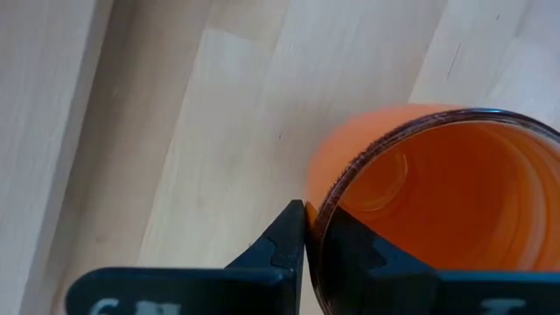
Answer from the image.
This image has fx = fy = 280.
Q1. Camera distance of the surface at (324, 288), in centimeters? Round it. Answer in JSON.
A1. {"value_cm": 9}

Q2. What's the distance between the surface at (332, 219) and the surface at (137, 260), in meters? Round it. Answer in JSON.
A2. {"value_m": 0.17}

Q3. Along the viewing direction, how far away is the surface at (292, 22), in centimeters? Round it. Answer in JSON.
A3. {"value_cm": 18}

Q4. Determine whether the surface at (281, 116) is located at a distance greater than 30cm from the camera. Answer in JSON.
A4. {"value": false}

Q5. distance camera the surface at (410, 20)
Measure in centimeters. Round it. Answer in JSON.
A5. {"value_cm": 18}

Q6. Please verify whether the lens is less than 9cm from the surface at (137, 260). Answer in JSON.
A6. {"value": false}

